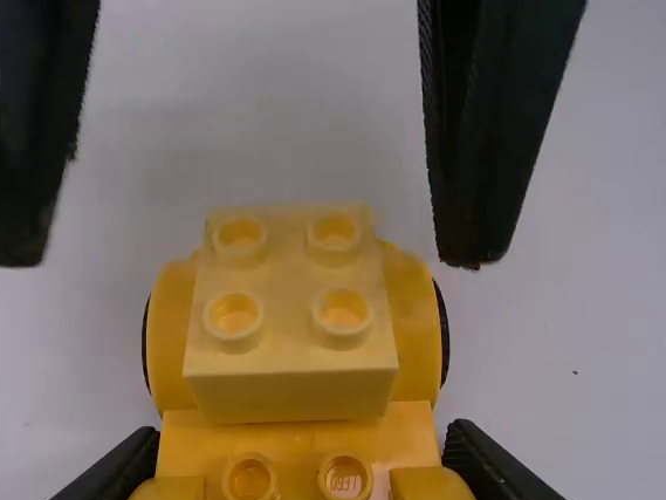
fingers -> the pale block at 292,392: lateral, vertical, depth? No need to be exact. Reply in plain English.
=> In the tool frame, the pale block at 292,392 is offset from the fingertips by 0.00 m left, 0.03 m up and 0.01 m back.
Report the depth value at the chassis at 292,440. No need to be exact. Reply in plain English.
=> The chassis at 292,440 lies at roughly 0.08 m from the camera.
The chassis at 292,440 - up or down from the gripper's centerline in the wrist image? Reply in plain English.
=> In image space, the end effector points at the chassis at 292,440 after moving up.
